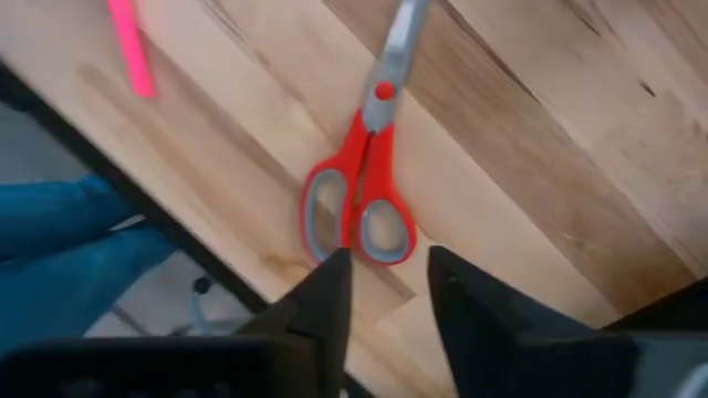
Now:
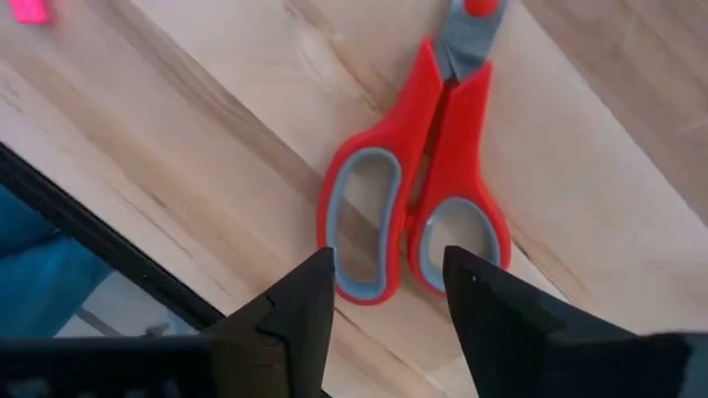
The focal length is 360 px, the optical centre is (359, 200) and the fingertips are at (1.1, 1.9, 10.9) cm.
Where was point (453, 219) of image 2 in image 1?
[381, 212]
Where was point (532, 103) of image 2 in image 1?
[419, 146]
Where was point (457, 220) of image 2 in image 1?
[383, 213]
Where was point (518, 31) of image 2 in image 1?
[406, 107]
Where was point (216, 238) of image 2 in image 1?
[237, 222]
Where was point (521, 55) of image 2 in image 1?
[410, 120]
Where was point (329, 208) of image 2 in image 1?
[306, 206]
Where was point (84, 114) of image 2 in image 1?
[167, 148]
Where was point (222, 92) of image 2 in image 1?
[246, 134]
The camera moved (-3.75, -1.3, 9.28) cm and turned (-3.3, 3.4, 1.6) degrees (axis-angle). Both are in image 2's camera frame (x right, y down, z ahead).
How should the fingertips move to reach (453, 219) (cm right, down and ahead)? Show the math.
Match in image 1: (381, 212)
Lens distortion: small
Corrected for the turn = (381, 212) rotated by (3.3, -3.4, -1.6) degrees = (360, 191)
Parallax in x = 360 - 453 = -93 px
Pixels from centre = 360 - 359 = 1 px
Depth = (focal length * move right - pixels from centre * move ahead) / parallax = (360 * (-3.75) - 1 * 9.28) / (-93) = (-1350 - 9.28) / (-93) = -1359.28 / (-93) = 14.6 cm
Right of the camera = (x - centre x) * depth / focal length = (453 - 359) * 14.6 / 360 = 3.8 cm
Down from the camera = (y - centre y) * depth / focal length = (219 - 200) * 14.6 / 360 = 0.8 cm
From the fingertips = (right, down, depth) - fingertips = (3.8, 0.8, 14.6) - (1.1, 1.9, 10.9) = (2.7, -1.1, 3.7) cm
If I closed now, would that point be between the fingertips? no
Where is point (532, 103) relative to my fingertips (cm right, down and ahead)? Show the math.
Match in image 1: (419, 146)
Lens distortion: small
Corrected for the turn = (419, 146) rotated by (3.3, -3.4, -1.6) degrees = (396, 124)
Parallax in x = 396 - 532 = -136 px
Pixels from centre = 396 - 359 = 37 px
Depth = (focal length * move right - pixels from centre * move ahead) / parallax = (360 * (-3.75) - 37 * 9.28) / (-136) = (-1350 - 343.36) / (-136) = -1693.36 / (-136) = 12.5 cm
Right of the camera = (x - centre x) * depth / focal length = (532 - 359) * 12.5 / 360 = 6.0 cm
Down from the camera = (y - centre y) * depth / focal length = (103 - 200) * 12.5 / 360 = -3.4 cm
From the fingertips = (right, down, depth) - fingertips = (6.0, -3.4, 12.5) - (1.1, 1.9, 10.9) = (4.9, -5.3, 1.6) cm
If I closed now, would that point be between the fingertips? no
